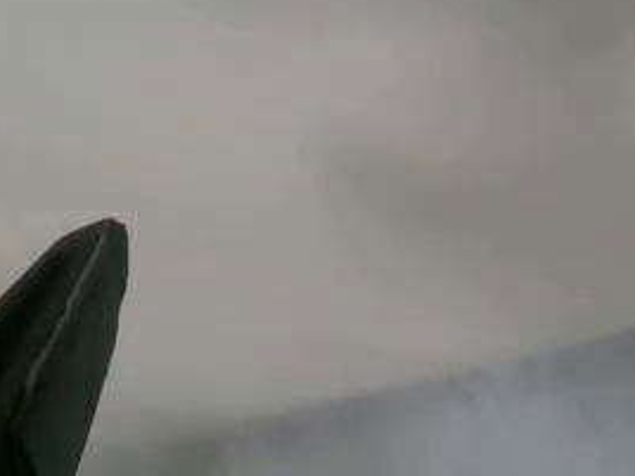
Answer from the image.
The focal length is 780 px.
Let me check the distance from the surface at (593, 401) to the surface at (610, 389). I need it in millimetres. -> 20 millimetres
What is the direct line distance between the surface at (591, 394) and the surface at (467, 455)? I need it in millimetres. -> 147 millimetres
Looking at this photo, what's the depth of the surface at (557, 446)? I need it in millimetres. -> 728 millimetres
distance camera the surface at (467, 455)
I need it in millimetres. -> 789 millimetres
